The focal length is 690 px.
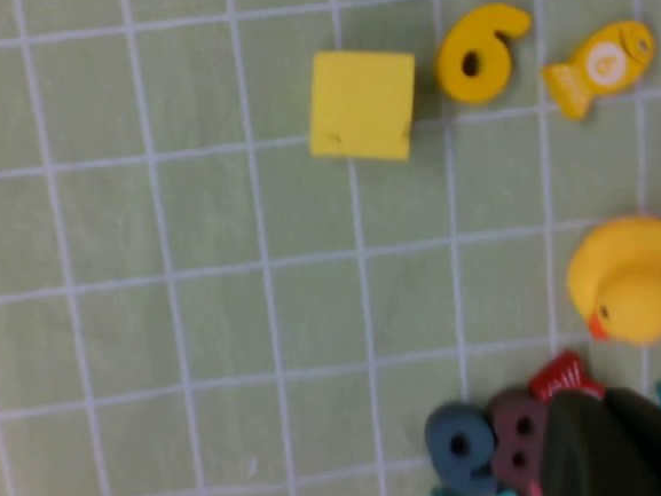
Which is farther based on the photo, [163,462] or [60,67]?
[163,462]

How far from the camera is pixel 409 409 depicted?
1.015 feet

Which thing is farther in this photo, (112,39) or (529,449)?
(529,449)

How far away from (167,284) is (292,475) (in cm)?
10.4

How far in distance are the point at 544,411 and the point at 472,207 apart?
0.308ft

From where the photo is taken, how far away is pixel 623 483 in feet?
0.278

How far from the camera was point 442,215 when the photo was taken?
0.291 metres

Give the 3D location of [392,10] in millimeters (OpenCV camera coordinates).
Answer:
(24, -93, 272)

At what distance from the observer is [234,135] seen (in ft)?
0.909

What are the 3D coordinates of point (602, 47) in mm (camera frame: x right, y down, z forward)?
(106, -78, 275)

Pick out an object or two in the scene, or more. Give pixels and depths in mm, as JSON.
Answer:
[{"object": "yellow duck", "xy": [632, 281], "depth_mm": 283}, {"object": "yellow square block", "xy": [361, 103], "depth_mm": 254}, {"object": "yellow fish", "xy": [600, 67], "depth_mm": 276}]

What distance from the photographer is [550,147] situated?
28.9 centimetres

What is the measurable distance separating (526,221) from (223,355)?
5.54 inches

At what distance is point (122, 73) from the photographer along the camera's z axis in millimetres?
269

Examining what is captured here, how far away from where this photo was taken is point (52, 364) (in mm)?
292

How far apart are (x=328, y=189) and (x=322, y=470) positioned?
0.127m

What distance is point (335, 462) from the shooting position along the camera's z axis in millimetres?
312

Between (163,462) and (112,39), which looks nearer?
(112,39)
